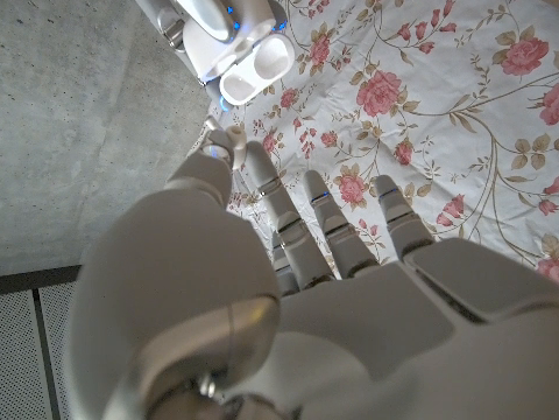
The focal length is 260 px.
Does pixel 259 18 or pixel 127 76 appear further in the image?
pixel 127 76

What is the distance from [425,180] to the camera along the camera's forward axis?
45.3 centimetres

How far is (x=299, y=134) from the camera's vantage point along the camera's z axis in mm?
640

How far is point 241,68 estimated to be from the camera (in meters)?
0.169

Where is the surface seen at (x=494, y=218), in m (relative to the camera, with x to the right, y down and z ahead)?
(0.329, 0.012, 0.385)

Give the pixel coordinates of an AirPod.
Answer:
(236,139)

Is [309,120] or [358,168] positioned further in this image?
[309,120]

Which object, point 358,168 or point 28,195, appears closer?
point 358,168

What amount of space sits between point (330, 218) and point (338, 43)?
0.559 m

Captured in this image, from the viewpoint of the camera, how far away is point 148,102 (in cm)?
90.4

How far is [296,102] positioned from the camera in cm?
65.1

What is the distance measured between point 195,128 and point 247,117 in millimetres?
392

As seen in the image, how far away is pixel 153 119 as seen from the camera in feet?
3.137

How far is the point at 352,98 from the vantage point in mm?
550

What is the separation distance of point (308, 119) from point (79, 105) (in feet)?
2.279

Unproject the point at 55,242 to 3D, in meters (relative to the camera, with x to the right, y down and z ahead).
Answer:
(-0.918, 0.122, 1.092)

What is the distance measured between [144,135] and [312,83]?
68.1cm

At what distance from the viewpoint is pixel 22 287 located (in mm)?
1082
